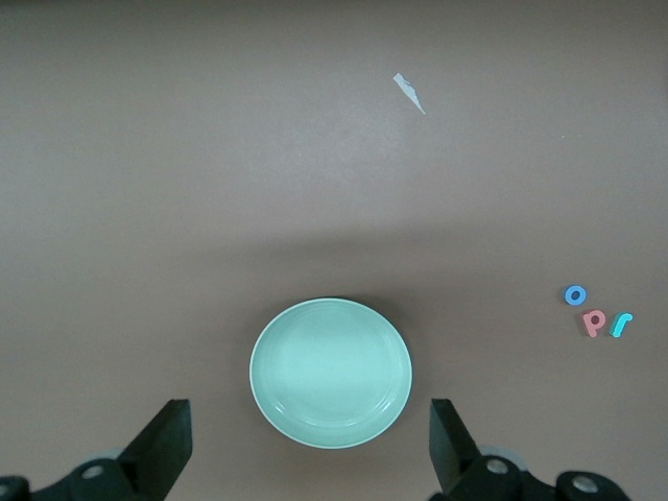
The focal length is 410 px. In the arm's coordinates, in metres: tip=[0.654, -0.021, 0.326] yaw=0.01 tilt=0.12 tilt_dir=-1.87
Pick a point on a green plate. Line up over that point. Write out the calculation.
Green plate: pixel (330, 362)
Where the gripper would land: (338, 252)
Error right in the picture ≈ -0.013 m
Error up in the picture ≈ -0.140 m
Picture right, in the arm's axes = (cos(yaw), sin(yaw)) = (cos(0.01), sin(0.01)) = (1.000, 0.010)
Picture up, in the arm's axes = (-sin(yaw), cos(yaw)) = (-0.010, 1.000)
Move = error right * picture right + error up * picture up = -0.013 * (1.000, 0.010) + (-0.140) * (-0.010, 1.000) = (-0.012, -0.140) m
Target = tip + move = (0.654, -0.021) + (-0.012, -0.140) = (0.642, -0.161) m
Length of the move = sqrt((-0.012)^2 + (-0.140)^2) = 0.141 m
Already lined up (within 0.02 m)? 0.141 >= 0.02, so no
